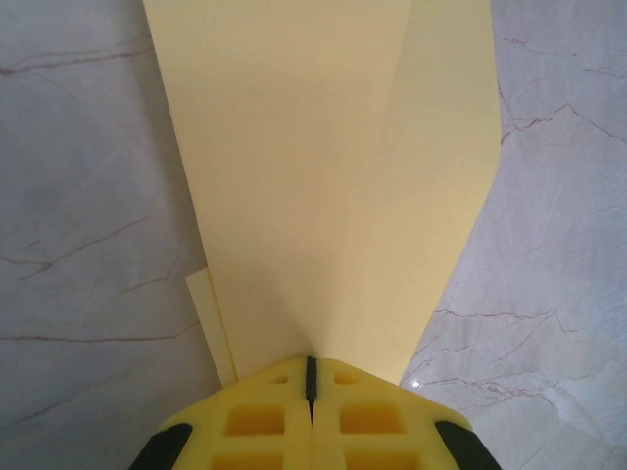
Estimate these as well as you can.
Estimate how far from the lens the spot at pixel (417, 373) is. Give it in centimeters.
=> Depth: 12.0 centimeters.
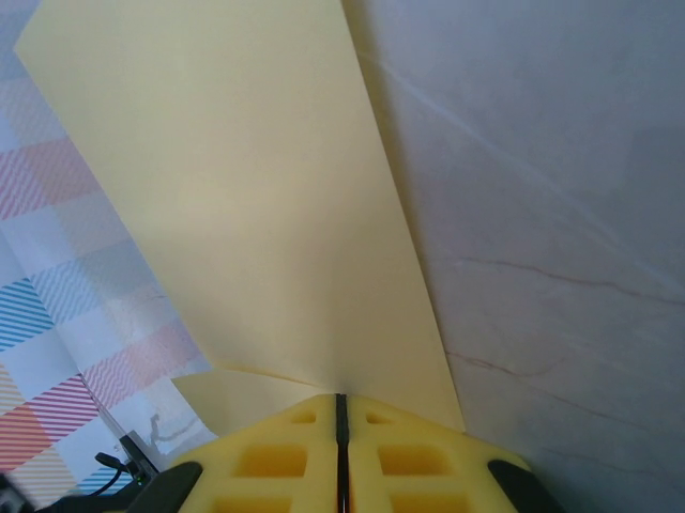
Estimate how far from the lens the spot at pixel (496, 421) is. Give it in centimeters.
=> Depth: 6.4 centimeters.
